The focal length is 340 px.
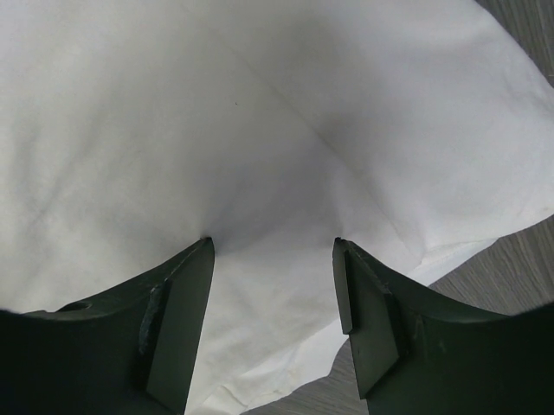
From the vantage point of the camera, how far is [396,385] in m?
0.076

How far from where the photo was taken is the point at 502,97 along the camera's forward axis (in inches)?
5.58

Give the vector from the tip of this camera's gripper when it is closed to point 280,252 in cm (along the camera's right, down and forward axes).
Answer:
(0.4, 0.3, 0.7)

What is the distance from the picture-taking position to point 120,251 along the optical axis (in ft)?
0.454

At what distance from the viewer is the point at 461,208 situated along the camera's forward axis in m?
0.161

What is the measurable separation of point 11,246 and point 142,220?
49 mm

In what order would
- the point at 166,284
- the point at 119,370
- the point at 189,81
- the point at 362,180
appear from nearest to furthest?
1. the point at 119,370
2. the point at 166,284
3. the point at 189,81
4. the point at 362,180

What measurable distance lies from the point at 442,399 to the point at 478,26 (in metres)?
0.133

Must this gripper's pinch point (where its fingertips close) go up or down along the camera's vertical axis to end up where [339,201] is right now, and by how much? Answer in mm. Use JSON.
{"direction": "up", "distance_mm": 21}

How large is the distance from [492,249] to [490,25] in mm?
145

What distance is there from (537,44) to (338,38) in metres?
0.097

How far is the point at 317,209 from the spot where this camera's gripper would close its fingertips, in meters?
0.026

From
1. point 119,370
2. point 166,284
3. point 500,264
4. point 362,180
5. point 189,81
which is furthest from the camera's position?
point 500,264

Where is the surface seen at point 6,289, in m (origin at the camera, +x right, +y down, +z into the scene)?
(-0.109, 0.033, 0.134)

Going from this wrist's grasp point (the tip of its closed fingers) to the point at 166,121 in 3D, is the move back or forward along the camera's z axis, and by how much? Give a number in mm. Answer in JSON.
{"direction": "back", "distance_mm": 24}

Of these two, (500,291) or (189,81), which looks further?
(500,291)

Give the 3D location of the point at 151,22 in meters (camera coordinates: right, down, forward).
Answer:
(-0.042, -0.061, 0.111)

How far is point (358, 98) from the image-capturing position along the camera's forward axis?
0.443 ft

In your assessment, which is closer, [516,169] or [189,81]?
[189,81]

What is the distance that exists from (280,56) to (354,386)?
244mm

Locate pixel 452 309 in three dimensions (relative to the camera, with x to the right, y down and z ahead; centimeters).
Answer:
(3.8, 2.2, 7.2)

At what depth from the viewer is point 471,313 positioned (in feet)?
0.230

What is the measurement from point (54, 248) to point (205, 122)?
0.257 ft

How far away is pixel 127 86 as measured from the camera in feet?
0.388

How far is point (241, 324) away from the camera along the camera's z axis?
165 millimetres

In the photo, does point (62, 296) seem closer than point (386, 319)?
No

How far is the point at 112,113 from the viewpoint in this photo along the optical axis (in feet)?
0.395
